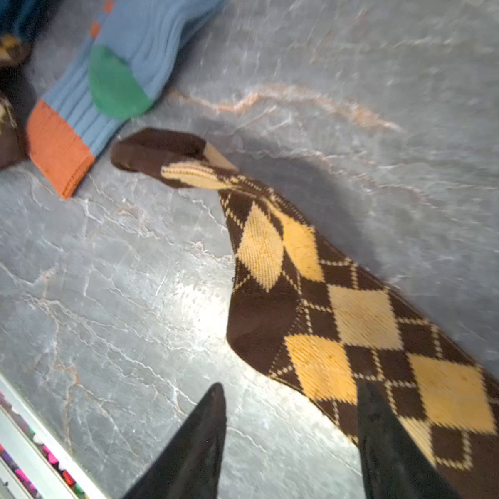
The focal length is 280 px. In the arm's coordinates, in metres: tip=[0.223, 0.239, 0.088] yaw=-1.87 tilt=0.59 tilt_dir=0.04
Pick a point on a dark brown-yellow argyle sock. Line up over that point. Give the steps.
Dark brown-yellow argyle sock: at (342, 310)
Going straight down, the gripper lands at: (316, 348)
Error right in the picture ≈ 0.015 m
Error up in the picture ≈ 0.020 m
Picture right, in the arm's axes = (cos(yaw), sin(yaw)) = (cos(-1.87), sin(-1.87)) = (-0.295, -0.956)
Picture up, in the arm's axes = (-sin(yaw), cos(yaw)) = (0.956, -0.295)
Move = error right × picture right + error up × picture up = 0.015 × (-0.295, -0.956) + 0.020 × (0.956, -0.295) = (0.015, -0.020) m
Goal = tip + move = (0.223, 0.239) + (0.015, -0.020) = (0.238, 0.219) m
Distance to move = √(0.015² + (-0.020)²) = 0.025 m
Lined up before the move (within 0.02 m)? 0.025 ≥ 0.02, so no
